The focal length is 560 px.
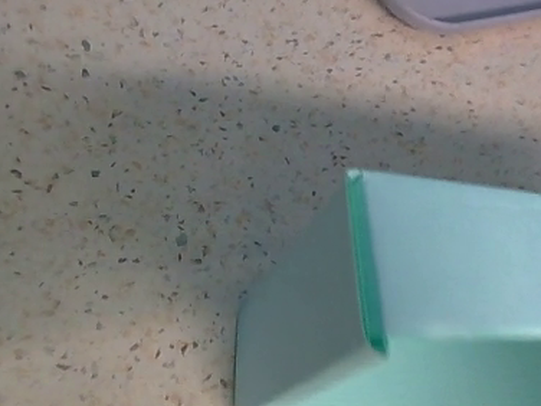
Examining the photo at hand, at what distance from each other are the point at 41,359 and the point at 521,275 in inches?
5.89

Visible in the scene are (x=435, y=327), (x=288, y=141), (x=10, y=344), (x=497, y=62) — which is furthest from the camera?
(x=497, y=62)

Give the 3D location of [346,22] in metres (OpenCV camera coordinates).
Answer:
(0.036, -0.085, 0.266)

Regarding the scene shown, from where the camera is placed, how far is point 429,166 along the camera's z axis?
255mm

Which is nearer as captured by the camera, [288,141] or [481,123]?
[288,141]

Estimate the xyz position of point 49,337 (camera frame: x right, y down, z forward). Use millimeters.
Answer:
(-72, 44, 188)

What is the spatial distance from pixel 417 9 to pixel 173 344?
197 mm

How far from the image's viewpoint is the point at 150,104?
22.4 centimetres

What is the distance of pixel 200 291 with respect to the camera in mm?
207

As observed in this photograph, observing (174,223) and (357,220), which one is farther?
(174,223)

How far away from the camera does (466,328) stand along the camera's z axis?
0.116 meters

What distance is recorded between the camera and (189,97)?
230 millimetres

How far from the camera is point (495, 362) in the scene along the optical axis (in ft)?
0.764

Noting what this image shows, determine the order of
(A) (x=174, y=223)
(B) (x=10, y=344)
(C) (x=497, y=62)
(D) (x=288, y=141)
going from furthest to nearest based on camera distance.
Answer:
(C) (x=497, y=62), (D) (x=288, y=141), (A) (x=174, y=223), (B) (x=10, y=344)

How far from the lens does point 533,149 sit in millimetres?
278

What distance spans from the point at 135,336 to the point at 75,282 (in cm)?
2.7

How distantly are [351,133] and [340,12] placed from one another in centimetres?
6.2

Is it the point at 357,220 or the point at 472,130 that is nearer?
the point at 357,220

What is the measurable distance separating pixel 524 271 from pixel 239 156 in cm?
12.9

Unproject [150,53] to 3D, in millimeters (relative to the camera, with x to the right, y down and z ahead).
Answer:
(-47, -59, 231)

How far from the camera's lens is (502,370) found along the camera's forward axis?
0.763 ft

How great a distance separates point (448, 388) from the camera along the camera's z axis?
0.223 meters

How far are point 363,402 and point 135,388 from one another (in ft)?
0.278
